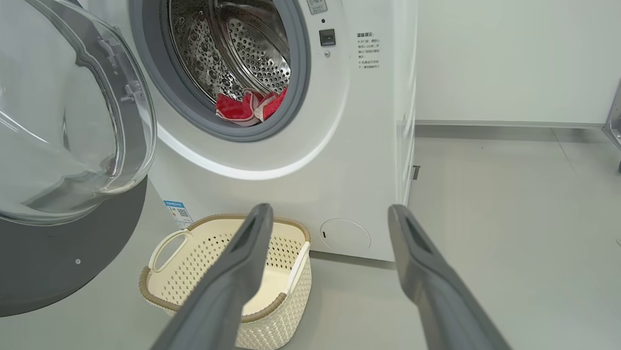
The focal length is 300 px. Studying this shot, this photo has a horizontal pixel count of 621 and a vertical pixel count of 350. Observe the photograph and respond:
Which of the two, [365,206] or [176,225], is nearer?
[365,206]

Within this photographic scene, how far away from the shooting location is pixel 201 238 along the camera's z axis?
58.8 cm

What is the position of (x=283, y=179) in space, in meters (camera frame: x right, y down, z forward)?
(-0.048, 0.008, 0.520)

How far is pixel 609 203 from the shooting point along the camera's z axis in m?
0.605

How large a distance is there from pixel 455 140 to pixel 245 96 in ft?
2.246

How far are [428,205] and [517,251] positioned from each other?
0.202 m

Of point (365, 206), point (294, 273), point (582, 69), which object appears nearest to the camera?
point (294, 273)

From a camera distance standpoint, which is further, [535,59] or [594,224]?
[535,59]

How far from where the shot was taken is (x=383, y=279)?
0.546 m

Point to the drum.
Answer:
[222,30]

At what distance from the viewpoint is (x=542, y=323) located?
1.405 feet

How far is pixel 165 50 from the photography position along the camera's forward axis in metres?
0.516

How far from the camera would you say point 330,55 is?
38.7 centimetres

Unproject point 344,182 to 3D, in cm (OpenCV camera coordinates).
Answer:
(5.4, 1.2, 48.3)

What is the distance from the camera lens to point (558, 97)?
767mm

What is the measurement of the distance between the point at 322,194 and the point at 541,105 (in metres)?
0.706

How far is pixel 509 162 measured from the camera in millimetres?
784

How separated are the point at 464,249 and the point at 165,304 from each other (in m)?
0.532
